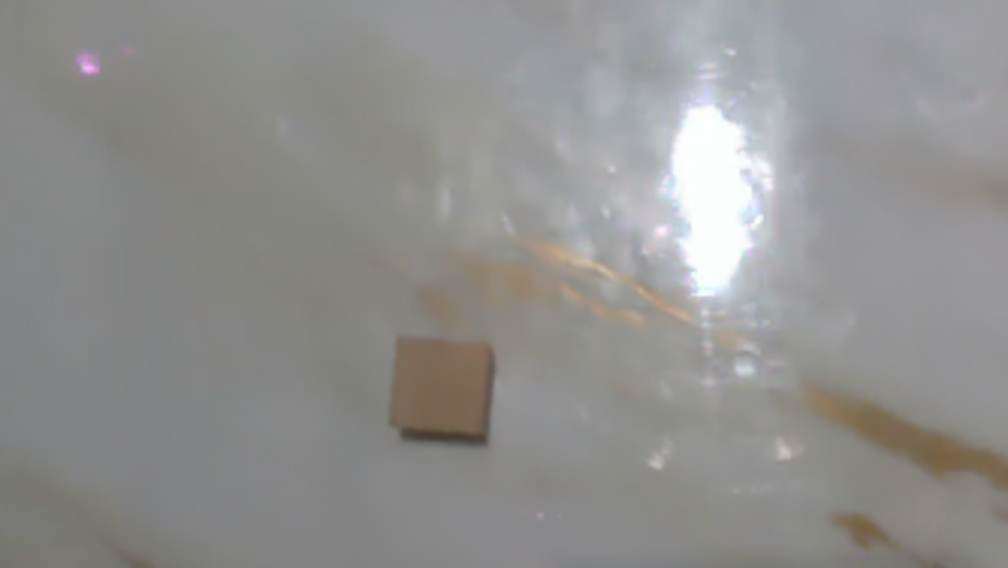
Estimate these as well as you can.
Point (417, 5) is 0.0cm above the table.
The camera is 30.9cm above the table.
